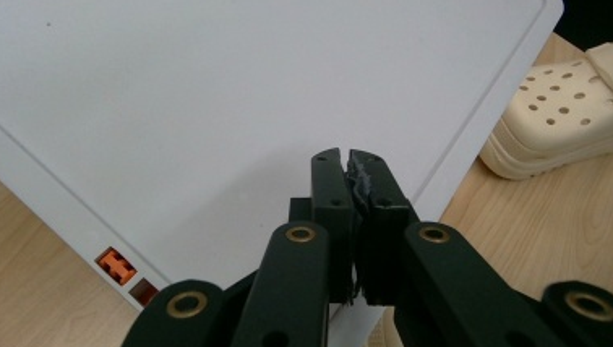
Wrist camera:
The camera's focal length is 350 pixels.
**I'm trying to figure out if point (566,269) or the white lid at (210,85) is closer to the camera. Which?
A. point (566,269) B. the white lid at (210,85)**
B

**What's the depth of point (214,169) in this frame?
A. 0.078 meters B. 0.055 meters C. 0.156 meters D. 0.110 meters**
D

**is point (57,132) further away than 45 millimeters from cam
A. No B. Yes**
B

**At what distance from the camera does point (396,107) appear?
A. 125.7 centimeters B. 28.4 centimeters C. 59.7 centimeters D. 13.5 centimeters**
D

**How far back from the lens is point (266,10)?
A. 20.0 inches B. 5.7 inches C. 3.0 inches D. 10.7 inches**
B

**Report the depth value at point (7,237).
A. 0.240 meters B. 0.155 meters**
A

